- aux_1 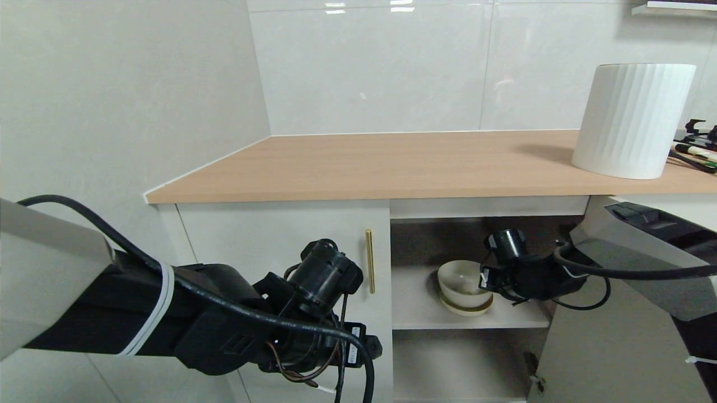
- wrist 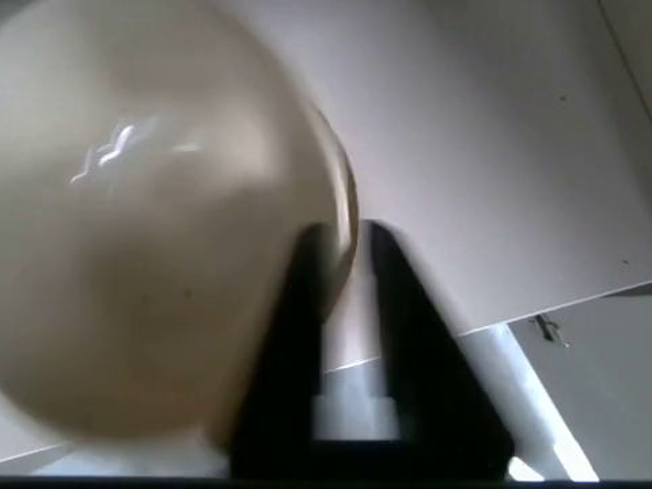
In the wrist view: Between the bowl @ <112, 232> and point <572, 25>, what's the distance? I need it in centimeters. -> 21.3 centimeters
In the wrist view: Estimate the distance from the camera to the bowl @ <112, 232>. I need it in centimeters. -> 17.4 centimeters
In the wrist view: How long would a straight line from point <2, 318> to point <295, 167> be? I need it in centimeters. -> 12.1 centimeters
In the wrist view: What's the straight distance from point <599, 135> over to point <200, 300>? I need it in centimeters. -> 18.4 centimeters
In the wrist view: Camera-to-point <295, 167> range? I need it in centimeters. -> 17.4 centimeters
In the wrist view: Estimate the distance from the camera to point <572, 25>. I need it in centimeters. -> 19.5 centimeters
